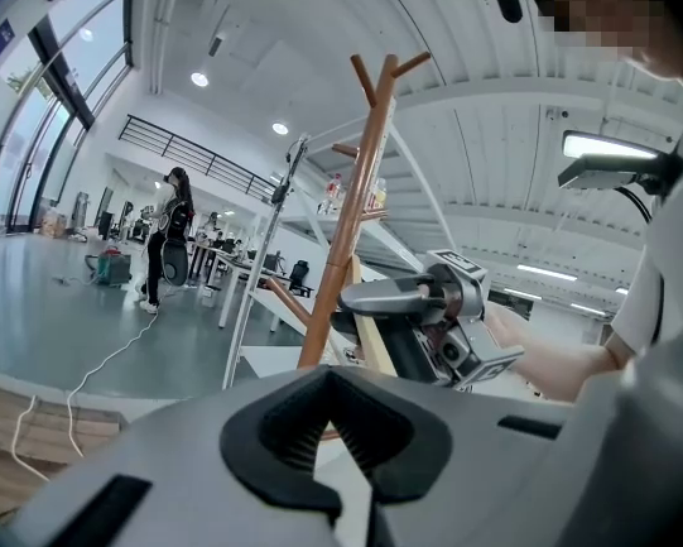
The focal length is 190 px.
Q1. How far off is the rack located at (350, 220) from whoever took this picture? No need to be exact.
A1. 26cm.

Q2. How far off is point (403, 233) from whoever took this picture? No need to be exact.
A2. 179cm.

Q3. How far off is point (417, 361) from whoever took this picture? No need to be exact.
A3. 18cm.

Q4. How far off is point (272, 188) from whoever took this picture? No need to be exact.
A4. 491cm.

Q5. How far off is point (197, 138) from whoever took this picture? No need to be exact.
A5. 322cm.

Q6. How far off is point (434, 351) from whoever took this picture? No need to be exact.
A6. 18cm.

